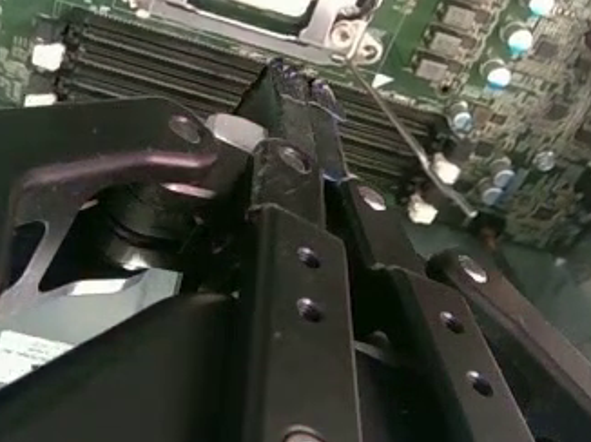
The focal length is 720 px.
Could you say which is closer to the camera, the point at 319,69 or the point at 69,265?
the point at 69,265

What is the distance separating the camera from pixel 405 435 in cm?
8.3

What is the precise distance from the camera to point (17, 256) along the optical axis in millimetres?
90

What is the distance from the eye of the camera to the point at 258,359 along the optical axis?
0.239ft

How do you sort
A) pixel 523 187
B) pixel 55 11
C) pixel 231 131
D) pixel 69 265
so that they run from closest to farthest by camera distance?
1. pixel 69 265
2. pixel 231 131
3. pixel 55 11
4. pixel 523 187

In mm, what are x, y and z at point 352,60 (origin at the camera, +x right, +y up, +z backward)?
(20, 57, -253)

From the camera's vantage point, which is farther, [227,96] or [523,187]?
[523,187]

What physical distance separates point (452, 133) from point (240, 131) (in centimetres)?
15.9

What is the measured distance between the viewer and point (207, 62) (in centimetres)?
25.2

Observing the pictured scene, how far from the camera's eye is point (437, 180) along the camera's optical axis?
267 millimetres

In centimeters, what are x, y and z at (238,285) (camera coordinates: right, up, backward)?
(-0.7, -0.8, -9.0)

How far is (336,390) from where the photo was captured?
74mm

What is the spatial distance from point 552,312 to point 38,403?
0.233 meters

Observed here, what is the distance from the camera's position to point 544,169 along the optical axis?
28.4 cm

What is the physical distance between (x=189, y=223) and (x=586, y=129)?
209mm

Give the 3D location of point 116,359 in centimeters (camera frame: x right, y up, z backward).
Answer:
(-1.8, -1.4, -7.3)

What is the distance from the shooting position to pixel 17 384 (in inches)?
2.61

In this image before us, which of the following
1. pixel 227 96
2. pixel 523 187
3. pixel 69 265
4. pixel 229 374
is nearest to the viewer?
pixel 229 374

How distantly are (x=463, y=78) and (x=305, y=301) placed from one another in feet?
0.638

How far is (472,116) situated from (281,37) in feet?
0.254

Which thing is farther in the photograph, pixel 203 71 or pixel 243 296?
pixel 203 71

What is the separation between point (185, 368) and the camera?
0.076m

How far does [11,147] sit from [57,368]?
0.029m
